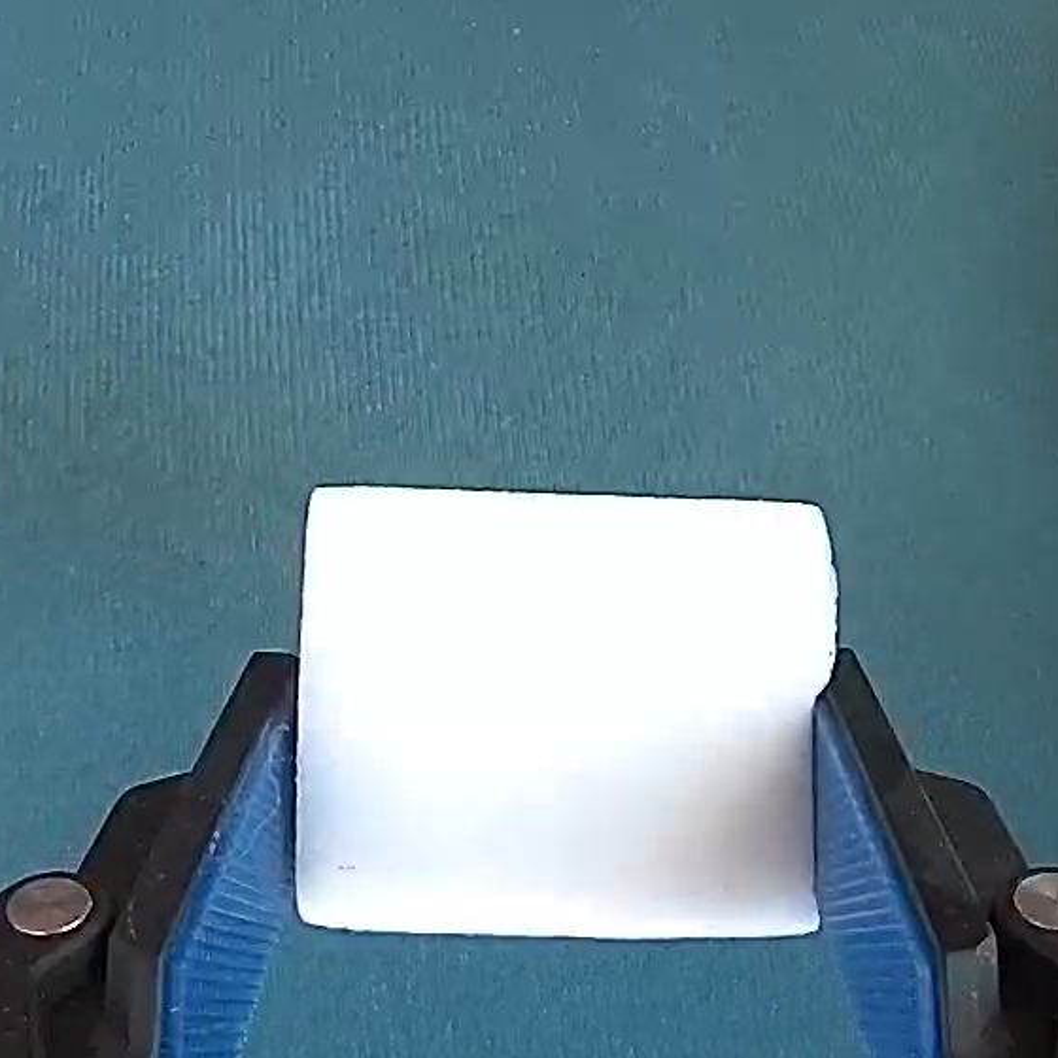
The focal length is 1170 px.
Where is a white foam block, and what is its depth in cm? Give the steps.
Location: (558, 705)
Opposite edges: (298, 707), (810, 724)
Apparent size = √((810 - 298)² + (724 - 707)²) = 512 px
Real size ≈ 4.9 cm
Distance = focal length × real size / apparent size = 1170 × 4.9 / 512 = 11.2 cm
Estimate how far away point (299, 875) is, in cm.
9.9
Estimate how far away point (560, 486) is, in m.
0.224
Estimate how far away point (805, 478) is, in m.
0.229
